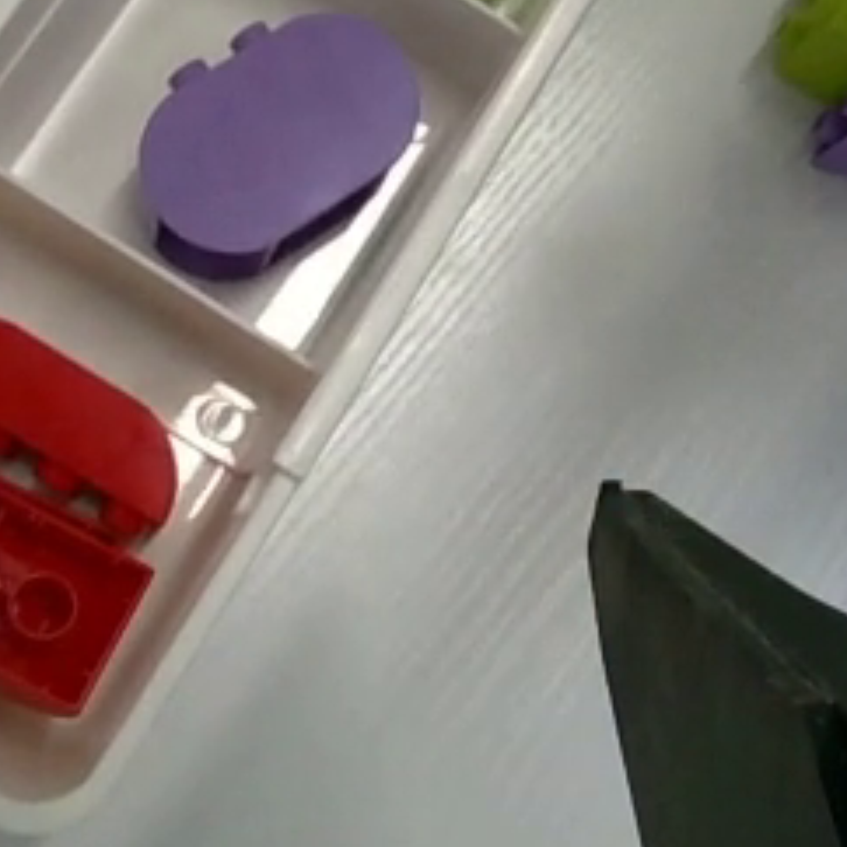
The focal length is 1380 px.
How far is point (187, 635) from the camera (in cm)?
24.5
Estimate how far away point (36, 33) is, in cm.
27.9
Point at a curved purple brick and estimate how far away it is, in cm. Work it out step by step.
Pixel: (267, 141)
Endpoints: (156, 212), (404, 55)
Span in the image = sqrt((404 - 156)**2 + (212 - 55)**2) = 294 px
Actual span ~ 6.3 cm
Distance = focal length * actual span / span in the image = 1380 * 6.3 / 294 = 29.6 cm
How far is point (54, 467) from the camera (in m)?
0.275
